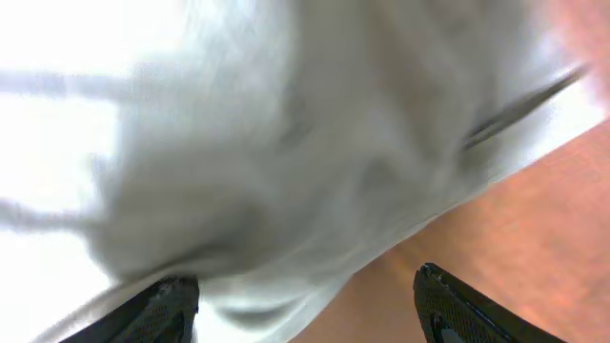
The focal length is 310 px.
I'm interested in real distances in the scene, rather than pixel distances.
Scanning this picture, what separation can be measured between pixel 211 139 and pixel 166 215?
0.128 feet

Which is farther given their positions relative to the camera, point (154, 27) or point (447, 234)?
point (447, 234)

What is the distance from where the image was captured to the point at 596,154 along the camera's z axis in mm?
203

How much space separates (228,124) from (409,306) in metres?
0.148

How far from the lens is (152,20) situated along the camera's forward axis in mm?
126

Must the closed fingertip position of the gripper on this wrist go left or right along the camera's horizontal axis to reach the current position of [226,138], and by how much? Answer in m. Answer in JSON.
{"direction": "left", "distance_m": 0.035}

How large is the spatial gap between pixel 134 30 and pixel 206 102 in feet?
0.128

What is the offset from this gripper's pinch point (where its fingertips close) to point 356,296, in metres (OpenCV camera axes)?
(0.029, 0.038, 0.082)

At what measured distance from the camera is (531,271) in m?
0.201

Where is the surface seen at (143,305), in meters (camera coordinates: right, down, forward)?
(-0.037, 0.030, 0.069)

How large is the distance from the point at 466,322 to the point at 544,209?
17.5 cm

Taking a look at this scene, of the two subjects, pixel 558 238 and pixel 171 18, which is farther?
pixel 558 238

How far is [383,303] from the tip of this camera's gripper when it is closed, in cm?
10.7

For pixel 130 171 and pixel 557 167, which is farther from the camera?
pixel 557 167

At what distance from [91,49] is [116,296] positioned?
0.349 ft

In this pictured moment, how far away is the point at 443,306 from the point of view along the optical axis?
8.0 centimetres

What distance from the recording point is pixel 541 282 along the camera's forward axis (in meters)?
0.203

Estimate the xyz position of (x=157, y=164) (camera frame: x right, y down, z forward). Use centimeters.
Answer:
(-6.5, -0.3, 13.3)

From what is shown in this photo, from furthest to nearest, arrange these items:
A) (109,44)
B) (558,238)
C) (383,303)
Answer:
1. (558,238)
2. (383,303)
3. (109,44)

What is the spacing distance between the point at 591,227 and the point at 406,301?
0.141 m

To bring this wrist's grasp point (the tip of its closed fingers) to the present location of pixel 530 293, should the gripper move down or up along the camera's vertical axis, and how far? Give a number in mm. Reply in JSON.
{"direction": "down", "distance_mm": 47}

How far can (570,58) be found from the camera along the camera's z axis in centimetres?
19.1

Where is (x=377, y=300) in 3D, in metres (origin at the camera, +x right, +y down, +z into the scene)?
(0.041, 0.075, 0.180)

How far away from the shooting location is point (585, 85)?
195mm

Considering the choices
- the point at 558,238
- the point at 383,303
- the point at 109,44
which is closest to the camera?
the point at 109,44

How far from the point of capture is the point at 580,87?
195mm

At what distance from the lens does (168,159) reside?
0.134 metres
